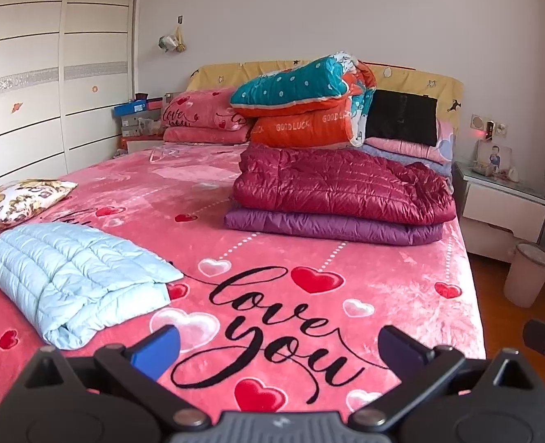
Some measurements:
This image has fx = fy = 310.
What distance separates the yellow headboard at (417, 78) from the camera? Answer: 149 cm
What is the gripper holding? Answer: Nothing, it looks empty.
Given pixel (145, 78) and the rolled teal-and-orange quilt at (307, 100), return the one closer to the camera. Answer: The rolled teal-and-orange quilt at (307, 100)
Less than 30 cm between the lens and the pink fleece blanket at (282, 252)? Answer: No
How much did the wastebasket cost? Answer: Can't tell from the photo.
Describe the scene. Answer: A bedroom with a large bed covered by a pink, heart-patterned spread that has black lettering on it. Folded quilts and pillows in light blue, maroon, purple, teal and orange are piled on the bed. A white wardrobe stands on the left, and a nightstand and a wastebasket are on the right.
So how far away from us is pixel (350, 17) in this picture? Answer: 157 cm
